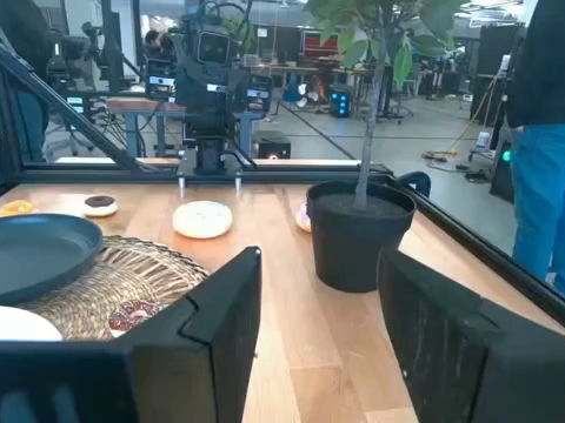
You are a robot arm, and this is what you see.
Looking at this photo, what's the depth of the spot at pixel [115, 89] (cm)?
=> The spot at pixel [115, 89] is at a depth of 227.1 cm.
Which one is farther, camera-wise: the spot at pixel [336, 230] or the spot at pixel [484, 388]?
=> Between the spot at pixel [484, 388] and the spot at pixel [336, 230], the one that lies farther from the camera is the spot at pixel [336, 230].
Not the pixel distance, the real one: how far is the spot at pixel [502, 185] from the spot at pixel [278, 294] (cm)?
=> The estimated distance from the spot at pixel [278, 294] to the spot at pixel [502, 185] is 390.9 cm.
How far does the camera sit from the spot at pixel [60, 290] (cm)?
=> The distance from the camera to the spot at pixel [60, 290] comes out to 39.1 cm.
i need the depth for the spot at pixel [278, 294]
I need it in cm.
=> By my estimate, the spot at pixel [278, 294] is 42.6 cm from the camera.
Estimate the camera's range to the spot at pixel [502, 185]. I need it in cm.
=> The z-distance from the camera to the spot at pixel [502, 185] is 368.4 cm.
